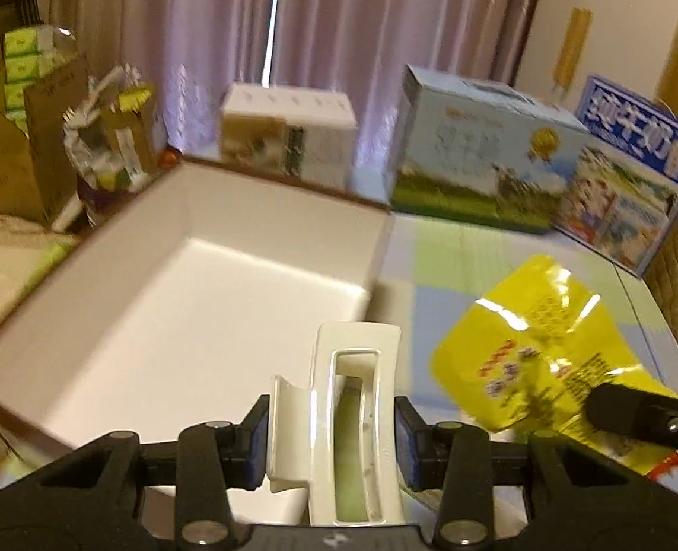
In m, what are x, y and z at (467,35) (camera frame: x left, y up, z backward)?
(-0.417, 0.787, -1.249)

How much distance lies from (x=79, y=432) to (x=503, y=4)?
1.489 meters

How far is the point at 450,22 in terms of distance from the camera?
4.062 feet

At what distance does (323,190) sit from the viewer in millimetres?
446

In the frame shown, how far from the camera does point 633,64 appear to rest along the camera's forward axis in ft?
2.108

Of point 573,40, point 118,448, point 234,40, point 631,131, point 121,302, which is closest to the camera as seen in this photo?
point 118,448

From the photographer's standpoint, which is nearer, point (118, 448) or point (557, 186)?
point (118, 448)

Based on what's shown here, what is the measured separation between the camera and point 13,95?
0.973 metres

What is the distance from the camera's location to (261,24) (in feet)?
4.189

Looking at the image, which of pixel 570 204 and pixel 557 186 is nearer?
pixel 557 186

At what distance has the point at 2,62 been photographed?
3.078 ft

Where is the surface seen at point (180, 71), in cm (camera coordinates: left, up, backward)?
(57.3, 74.8, -141.7)

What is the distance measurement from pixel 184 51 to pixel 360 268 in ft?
4.328

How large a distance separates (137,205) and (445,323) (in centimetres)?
35.0

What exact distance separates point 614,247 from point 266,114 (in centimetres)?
59.0

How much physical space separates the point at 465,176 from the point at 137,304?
46.1cm

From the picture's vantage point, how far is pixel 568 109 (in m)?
0.909

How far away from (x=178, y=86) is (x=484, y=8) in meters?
1.093

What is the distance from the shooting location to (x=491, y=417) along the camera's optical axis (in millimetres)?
165

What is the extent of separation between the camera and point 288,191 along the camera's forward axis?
454 mm

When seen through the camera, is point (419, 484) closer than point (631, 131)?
Yes

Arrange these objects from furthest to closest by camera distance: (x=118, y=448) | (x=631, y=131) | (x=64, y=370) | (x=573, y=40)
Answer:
(x=573, y=40) → (x=631, y=131) → (x=64, y=370) → (x=118, y=448)

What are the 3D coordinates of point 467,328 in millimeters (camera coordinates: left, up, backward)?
(-51, -21, -170)
